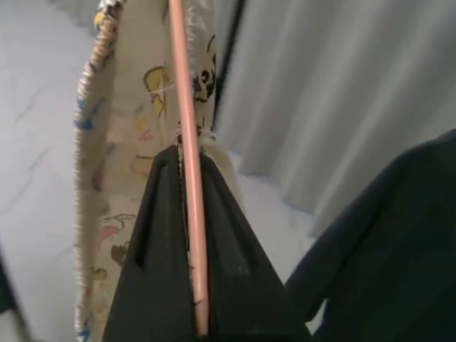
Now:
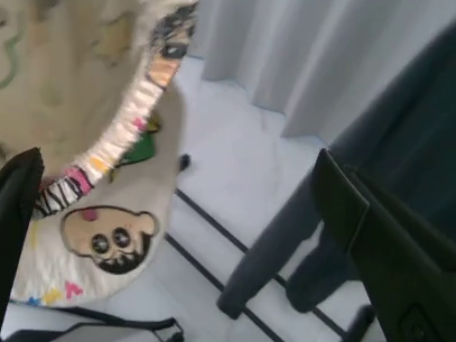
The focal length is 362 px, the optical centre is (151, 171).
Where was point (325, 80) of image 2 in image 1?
[352, 188]
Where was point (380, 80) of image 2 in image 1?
hidden
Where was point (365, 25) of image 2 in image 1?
[390, 145]
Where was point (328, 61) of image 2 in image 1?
[356, 172]
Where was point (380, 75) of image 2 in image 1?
hidden
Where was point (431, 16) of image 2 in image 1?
hidden
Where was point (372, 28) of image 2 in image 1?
[396, 149]
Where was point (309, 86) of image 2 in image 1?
[337, 193]
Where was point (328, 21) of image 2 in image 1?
[357, 138]
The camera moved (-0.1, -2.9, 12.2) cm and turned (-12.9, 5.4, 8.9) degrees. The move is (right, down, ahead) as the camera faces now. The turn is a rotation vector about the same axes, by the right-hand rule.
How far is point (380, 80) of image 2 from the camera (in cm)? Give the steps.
Same point in image 1: hidden, so can't triangulate
Estimated depth ~ 108.4 cm
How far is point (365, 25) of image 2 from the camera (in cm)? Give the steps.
Same point in image 1: (390, 145)
Lens distortion: small
Corrected for the turn = (390, 145) rotated by (12.9, -5.4, -8.9) degrees = (342, 30)
Disparity in x = 342 - 365 = -23 px
Pixels from centre = 342 - 151 = 191 px
Depth = (focal length * move right - pixels from centre * move ahead) / disparity = (362 * (-0.1) - 191 * 12.2) / (-23) = (-36.2 - 2330.2) / (-23) = -2366.4 / (-23) = 102.9 cm
